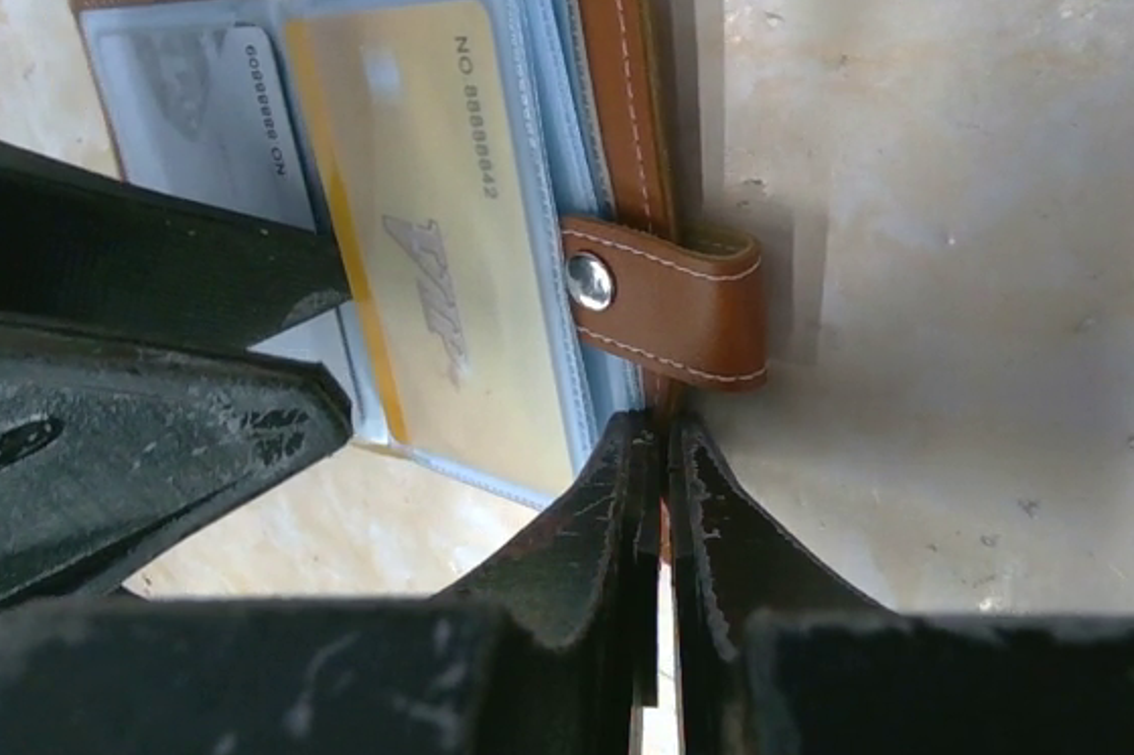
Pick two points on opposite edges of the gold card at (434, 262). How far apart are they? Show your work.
True size ≈ 8.5 cm
Edge pixels: (384, 8), (476, 470)
Size in the image = sqrt((476 - 384)^2 + (470 - 8)^2) = 471 px
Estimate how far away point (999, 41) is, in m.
0.104
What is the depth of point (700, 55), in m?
0.126
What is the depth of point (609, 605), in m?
0.072
